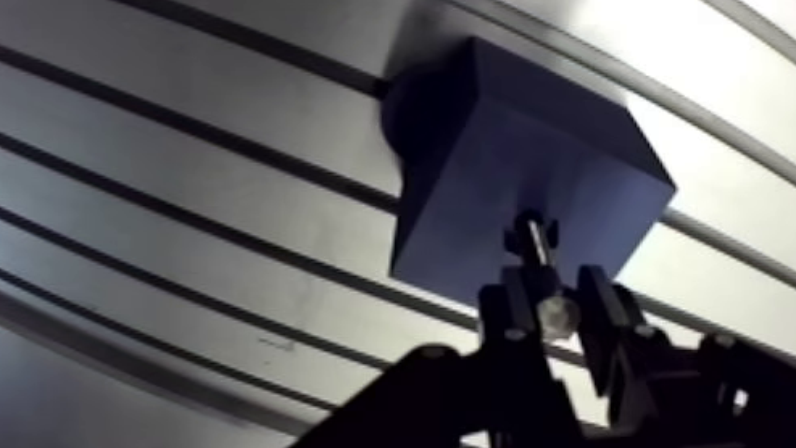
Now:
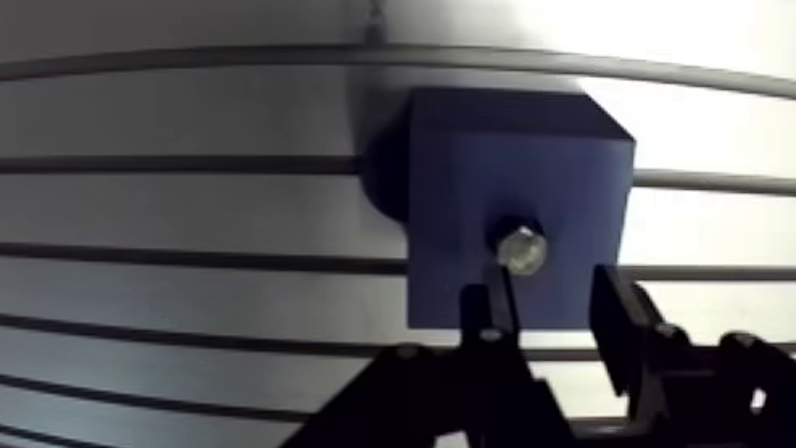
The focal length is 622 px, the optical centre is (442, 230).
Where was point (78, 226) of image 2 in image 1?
[61, 44]
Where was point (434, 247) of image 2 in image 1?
[447, 209]
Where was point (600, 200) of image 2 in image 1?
[619, 223]
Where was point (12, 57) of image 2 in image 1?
out of view
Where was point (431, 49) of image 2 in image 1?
[501, 6]
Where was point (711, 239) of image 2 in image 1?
[672, 279]
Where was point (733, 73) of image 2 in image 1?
[758, 142]
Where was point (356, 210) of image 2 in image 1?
[361, 131]
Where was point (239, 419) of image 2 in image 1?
[156, 290]
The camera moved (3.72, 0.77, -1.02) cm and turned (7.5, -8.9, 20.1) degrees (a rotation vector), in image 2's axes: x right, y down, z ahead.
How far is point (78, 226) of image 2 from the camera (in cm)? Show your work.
Match in image 1: (61, 44)
Lens distortion: too large to triangulate
Estimated depth: about 28.1 cm
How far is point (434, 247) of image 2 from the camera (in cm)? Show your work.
Match in image 1: (447, 209)
Lens distortion: small
Without the rotation = (447, 209) rotated by (-7.5, 8.9, -20.1) degrees = (549, 272)
Disparity in x = 549 - 434 = 115 px
Pixels from centre = 549 - 442 = 107 px
Depth = (focal length * move right - pixels from centre * move ahead) / disparity = (622 * 3.72 - 107 * (-1.02)) / 115 = (2313.84 - (-109.14)) / 115 = 2422.98 / 115 = 21.1 cm
